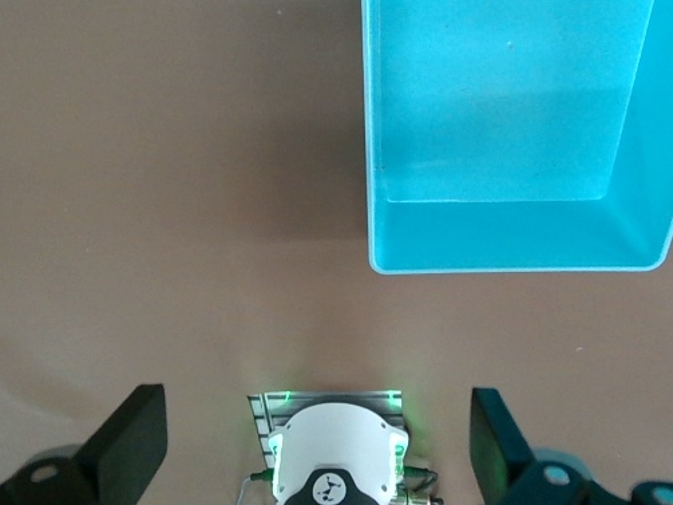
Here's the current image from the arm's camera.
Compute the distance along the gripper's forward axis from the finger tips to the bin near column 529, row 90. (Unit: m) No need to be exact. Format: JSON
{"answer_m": 0.30}

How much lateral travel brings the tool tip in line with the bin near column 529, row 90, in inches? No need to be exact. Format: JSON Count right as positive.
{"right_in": 6}

